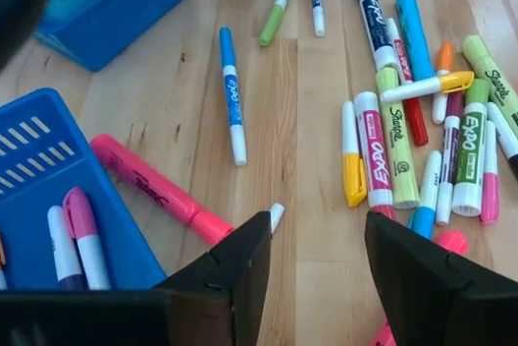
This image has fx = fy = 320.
Q1. If a robot correctly reported which side of the pink marker at column 116, row 157 the green marker at column 503, row 96 is on, what did it report, left or right?
1) left 2) right
A1. 2

Q2. Does the right side of the frame lie nearer to the green marker at column 503, row 96 than the left side does?
1) no 2) yes
A2. 2

Q3. If I poke the blue tray at column 35, row 157 on its left side, will it slide toward the centre of the photo?
1) yes 2) no
A3. 1

Q4. To slide the pink marker at column 116, row 157 away from the centre of the photo, which side of it should you push on, right or left?
1) left 2) right
A4. 2

Q5. Bucketing x into two bins where bin 0 is the left half, which does the part of the blue tray at column 35, row 157 fall in, column 1 or column 0?
1) column 1 2) column 0
A5. 2

